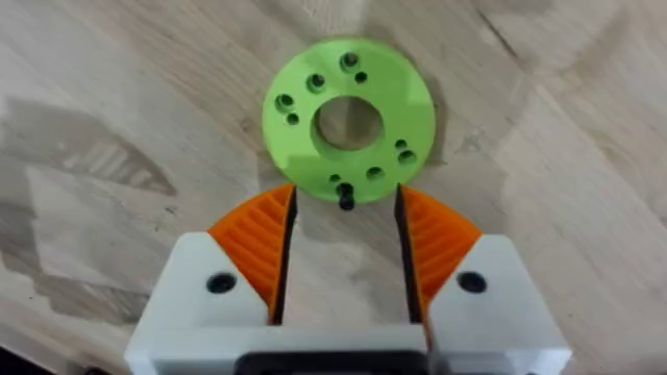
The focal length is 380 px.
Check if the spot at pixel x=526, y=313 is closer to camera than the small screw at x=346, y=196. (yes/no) Yes.
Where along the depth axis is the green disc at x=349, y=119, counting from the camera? 21.1 cm.
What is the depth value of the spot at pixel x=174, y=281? 11.8 cm.
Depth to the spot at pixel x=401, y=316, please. 28.3 cm.
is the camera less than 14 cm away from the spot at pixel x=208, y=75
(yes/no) No.
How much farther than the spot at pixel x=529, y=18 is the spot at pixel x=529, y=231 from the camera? 5.6 cm.
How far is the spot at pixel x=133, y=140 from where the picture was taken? 22.9 cm.
